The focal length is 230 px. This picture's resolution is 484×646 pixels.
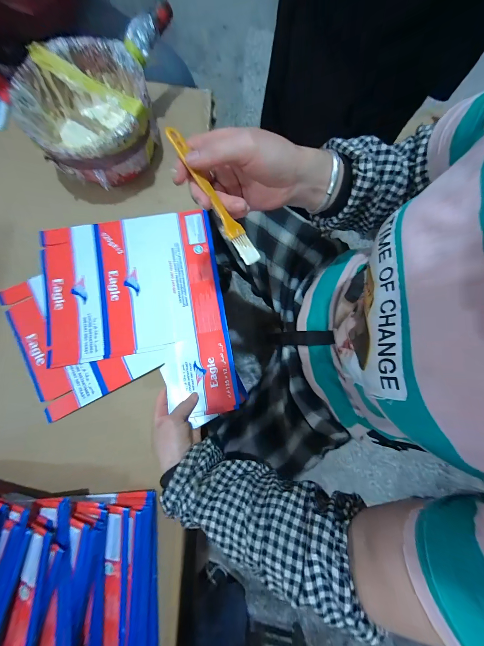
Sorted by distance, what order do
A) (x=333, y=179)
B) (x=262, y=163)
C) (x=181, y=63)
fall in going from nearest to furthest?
(x=262, y=163), (x=333, y=179), (x=181, y=63)

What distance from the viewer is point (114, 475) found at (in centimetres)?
36.3

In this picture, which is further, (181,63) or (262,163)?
(181,63)

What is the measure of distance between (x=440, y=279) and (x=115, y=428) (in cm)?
45.7

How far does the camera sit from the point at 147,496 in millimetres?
352

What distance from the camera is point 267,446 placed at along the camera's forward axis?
1.250ft

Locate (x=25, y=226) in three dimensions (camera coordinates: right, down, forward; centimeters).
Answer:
(-43.0, -19.3, 46.7)

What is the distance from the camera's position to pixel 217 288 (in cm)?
40.5

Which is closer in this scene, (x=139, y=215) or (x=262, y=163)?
(x=262, y=163)

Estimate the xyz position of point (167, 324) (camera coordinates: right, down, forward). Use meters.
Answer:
(-0.125, 0.002, 0.394)

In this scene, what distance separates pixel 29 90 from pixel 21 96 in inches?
0.93

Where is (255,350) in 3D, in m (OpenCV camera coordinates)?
(0.065, 0.137, 1.165)

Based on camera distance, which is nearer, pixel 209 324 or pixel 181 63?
pixel 209 324

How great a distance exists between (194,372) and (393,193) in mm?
357

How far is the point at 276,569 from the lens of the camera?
0.222 meters

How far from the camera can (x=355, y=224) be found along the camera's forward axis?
316mm

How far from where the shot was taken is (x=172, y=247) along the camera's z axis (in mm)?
416

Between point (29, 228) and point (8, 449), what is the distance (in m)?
0.405

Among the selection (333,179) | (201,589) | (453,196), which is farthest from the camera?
(201,589)

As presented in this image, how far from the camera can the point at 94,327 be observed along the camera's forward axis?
0.389m

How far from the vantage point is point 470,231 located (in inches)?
6.14

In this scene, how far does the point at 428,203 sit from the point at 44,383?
529 millimetres

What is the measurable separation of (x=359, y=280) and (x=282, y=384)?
0.225m
